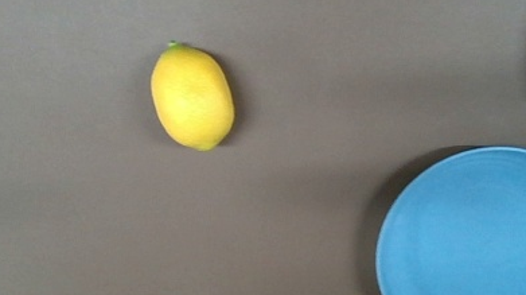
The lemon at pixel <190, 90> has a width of 61 mm.
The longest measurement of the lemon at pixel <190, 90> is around 94 mm.
